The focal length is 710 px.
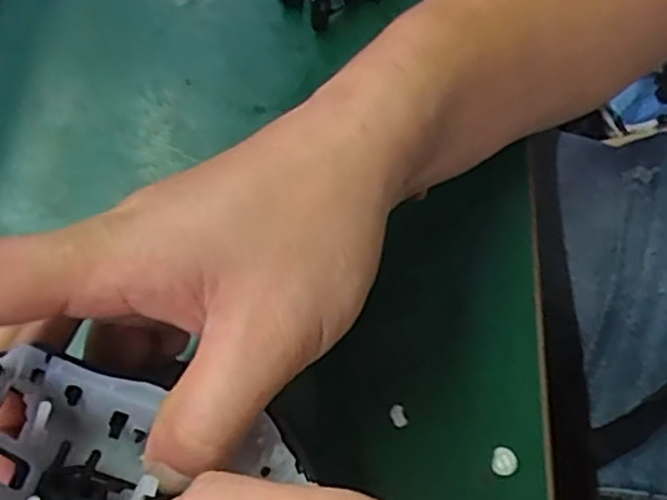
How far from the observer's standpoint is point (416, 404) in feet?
0.944

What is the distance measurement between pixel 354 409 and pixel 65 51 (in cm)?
22.8

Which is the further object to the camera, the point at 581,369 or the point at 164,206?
the point at 581,369

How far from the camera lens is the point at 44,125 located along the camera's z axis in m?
0.336

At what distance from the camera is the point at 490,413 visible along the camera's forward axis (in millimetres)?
287

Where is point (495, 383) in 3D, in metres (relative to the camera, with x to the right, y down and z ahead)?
(0.067, 0.055, 0.292)

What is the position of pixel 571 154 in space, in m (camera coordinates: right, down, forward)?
(0.139, -0.056, 0.414)

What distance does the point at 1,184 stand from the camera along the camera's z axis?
1.057ft

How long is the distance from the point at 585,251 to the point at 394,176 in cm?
21.0

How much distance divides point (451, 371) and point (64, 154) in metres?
0.202

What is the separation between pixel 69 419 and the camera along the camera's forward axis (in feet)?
0.737

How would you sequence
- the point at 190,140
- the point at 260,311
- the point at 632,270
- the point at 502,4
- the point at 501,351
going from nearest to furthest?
the point at 260,311 → the point at 502,4 → the point at 501,351 → the point at 190,140 → the point at 632,270

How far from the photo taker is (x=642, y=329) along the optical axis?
0.381 metres

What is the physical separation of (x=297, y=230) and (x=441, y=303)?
119 mm

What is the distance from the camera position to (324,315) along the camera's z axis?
0.205 meters

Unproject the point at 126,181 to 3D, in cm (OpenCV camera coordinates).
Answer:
(-9.6, -3.2, 32.9)

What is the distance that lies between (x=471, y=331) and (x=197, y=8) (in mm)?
215

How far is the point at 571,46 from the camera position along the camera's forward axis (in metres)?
0.281

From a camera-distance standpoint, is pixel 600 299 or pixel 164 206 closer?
pixel 164 206

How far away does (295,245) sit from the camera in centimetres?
20.0

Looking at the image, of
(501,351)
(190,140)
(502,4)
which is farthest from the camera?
(190,140)

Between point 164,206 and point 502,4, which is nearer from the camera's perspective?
point 164,206

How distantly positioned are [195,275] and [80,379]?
0.172 ft
